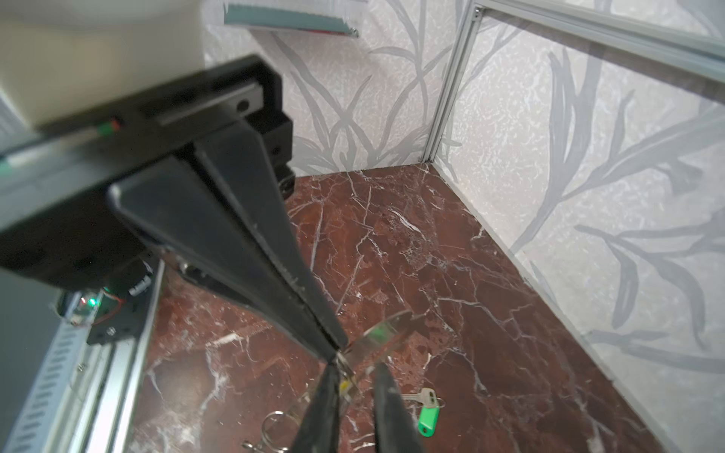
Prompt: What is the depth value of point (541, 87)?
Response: 50.2 cm.

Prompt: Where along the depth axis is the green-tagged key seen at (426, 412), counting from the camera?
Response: 36.9 cm.

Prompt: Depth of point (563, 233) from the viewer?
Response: 50.3 cm.

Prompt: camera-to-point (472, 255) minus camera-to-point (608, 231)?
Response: 14.2 cm.

